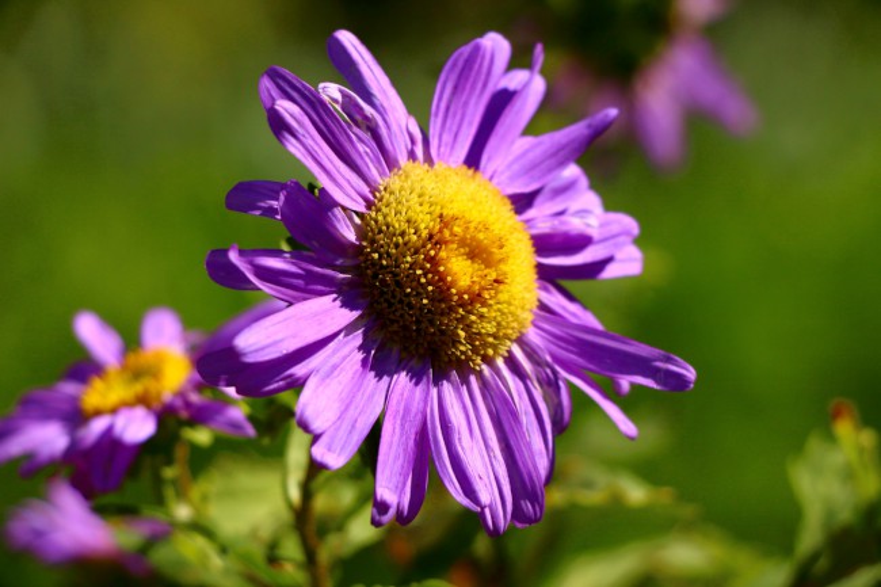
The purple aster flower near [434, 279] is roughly 41 millimetres across.
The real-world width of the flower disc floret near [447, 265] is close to 17 millimetres.
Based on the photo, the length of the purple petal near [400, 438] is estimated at 12 millimetres.
